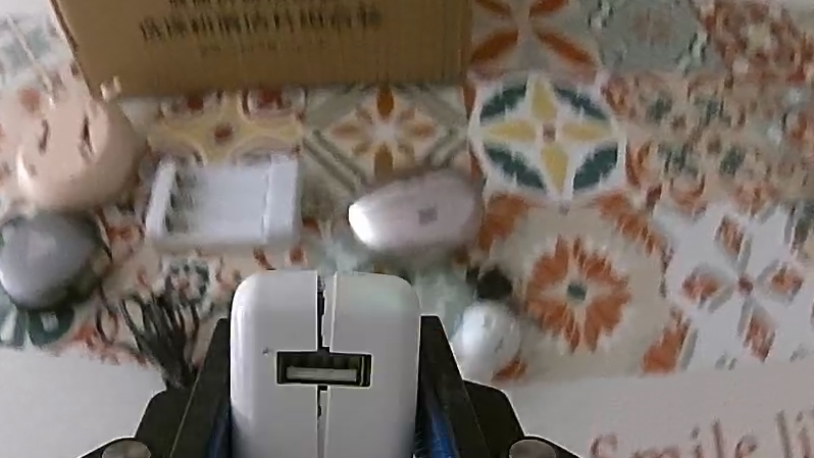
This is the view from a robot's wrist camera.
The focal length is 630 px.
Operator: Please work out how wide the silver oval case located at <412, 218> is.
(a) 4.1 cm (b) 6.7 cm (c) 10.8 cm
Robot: a
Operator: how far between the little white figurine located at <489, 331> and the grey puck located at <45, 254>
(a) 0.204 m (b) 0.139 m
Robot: a
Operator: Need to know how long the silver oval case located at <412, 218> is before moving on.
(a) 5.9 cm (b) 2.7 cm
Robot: a
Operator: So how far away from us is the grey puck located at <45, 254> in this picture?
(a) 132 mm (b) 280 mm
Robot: b
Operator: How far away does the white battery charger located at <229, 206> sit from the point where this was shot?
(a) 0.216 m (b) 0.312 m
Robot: b
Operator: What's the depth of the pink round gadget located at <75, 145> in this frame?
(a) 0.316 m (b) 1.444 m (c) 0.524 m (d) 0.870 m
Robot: a
